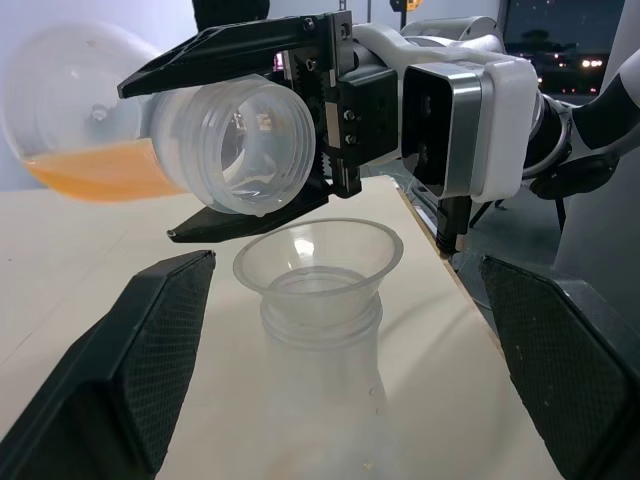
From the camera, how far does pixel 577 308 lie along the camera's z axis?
0.067m

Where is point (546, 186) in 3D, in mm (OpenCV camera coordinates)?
(176, -43, 304)

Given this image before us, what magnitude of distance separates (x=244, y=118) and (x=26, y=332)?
0.316 m

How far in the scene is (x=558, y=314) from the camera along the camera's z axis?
0.070 metres

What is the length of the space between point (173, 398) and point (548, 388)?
0.228 ft

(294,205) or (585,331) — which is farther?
(294,205)

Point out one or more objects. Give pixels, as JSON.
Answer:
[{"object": "bottle", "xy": [321, 399]}, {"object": "funnel", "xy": [318, 254]}]

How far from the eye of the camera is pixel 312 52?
0.462 ft

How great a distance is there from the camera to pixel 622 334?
0.203ft

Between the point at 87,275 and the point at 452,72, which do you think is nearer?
the point at 452,72

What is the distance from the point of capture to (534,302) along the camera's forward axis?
78 mm

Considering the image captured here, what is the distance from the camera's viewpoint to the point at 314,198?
0.157 meters

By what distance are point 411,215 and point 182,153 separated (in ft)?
1.345

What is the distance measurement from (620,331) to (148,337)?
76 millimetres

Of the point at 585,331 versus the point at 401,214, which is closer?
the point at 585,331

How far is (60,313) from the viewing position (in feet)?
1.147

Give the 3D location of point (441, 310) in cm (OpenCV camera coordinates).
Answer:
(10.1, 5.7, 32.8)

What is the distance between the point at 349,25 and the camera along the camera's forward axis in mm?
136
